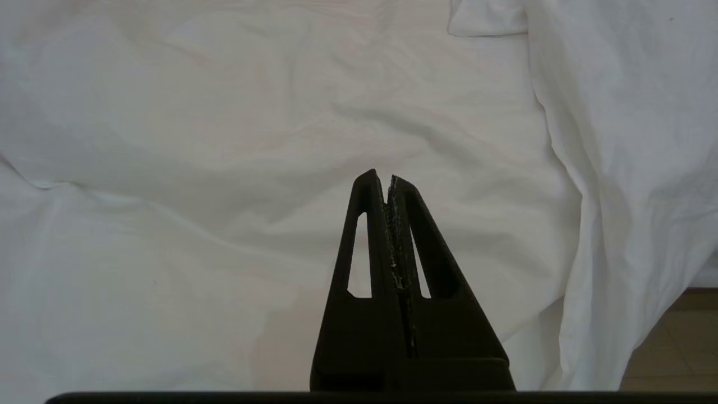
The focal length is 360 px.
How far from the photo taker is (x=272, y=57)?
0.342 m

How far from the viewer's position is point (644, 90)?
11.47 inches

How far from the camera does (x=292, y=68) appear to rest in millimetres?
334

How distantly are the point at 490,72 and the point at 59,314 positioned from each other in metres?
0.422

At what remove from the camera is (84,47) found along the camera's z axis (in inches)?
14.34

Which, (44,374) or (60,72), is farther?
(60,72)

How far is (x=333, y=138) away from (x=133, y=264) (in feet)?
0.676

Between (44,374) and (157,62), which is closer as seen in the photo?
(44,374)

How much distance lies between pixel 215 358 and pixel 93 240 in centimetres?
15.7

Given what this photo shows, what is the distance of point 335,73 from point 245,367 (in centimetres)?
25.8

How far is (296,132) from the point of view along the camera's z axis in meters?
0.333

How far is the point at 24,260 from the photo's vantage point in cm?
31.2

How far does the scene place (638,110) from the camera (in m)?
0.289

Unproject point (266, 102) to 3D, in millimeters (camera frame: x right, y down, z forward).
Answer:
(-89, -97, 343)

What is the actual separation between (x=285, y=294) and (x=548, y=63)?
30.0 cm

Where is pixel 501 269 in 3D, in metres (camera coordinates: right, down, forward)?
(0.114, 0.053, 0.294)

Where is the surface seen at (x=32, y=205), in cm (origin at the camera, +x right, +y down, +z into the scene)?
(-30.7, 0.1, 33.6)

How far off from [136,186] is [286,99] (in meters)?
0.162

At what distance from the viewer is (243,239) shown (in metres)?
0.316

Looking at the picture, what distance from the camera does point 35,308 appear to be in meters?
0.298

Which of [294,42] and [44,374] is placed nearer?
[44,374]
